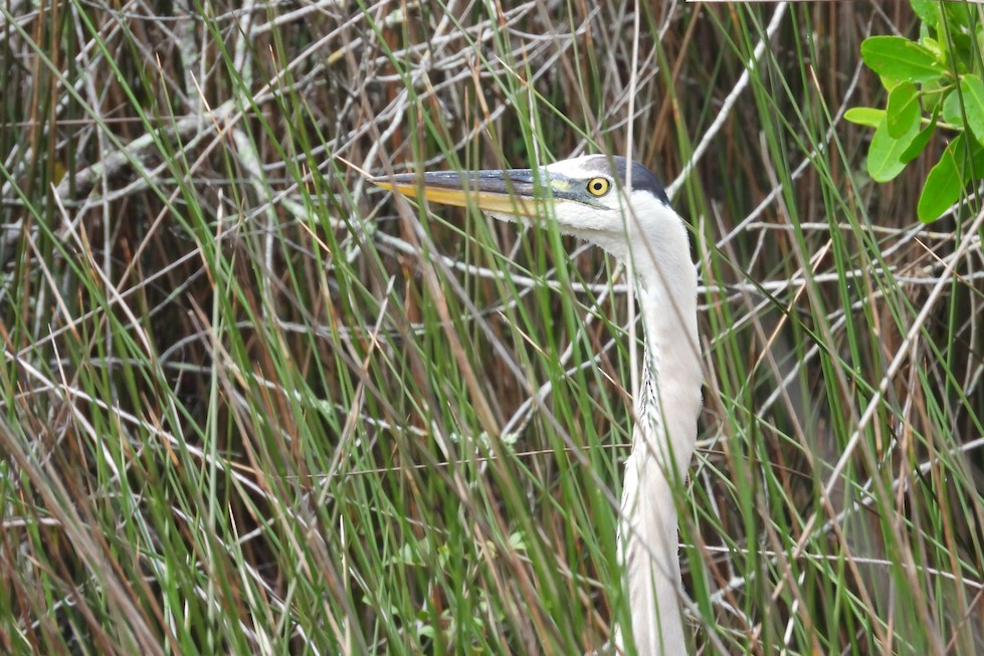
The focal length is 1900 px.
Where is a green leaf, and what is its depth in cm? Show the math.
Location: (942, 183)
Opposite edges: (927, 221), (961, 137)
Size in the image = √((961 − 927)² + (221 − 137)²) = 91 px
Physical size ≈ 6.3 cm
Distance from the camera = focal length × physical size / size in the image = 1900 × 6.3 / 91 = 131.5 cm
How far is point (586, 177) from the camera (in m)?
1.287
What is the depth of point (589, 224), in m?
1.292
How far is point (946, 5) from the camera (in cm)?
125.0
